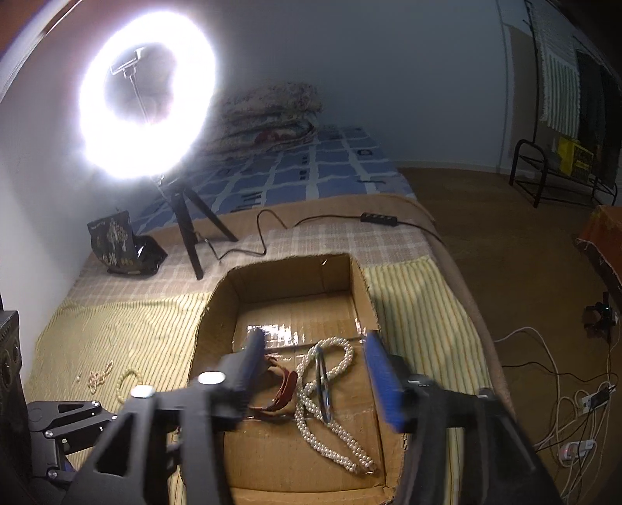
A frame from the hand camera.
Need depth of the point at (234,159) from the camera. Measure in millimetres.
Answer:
1015 mm.
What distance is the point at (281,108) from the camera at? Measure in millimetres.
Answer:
839 mm.
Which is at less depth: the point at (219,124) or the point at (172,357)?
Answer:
The point at (172,357).
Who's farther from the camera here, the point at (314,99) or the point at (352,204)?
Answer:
The point at (314,99).
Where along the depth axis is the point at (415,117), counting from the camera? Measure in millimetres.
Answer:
1239 mm.
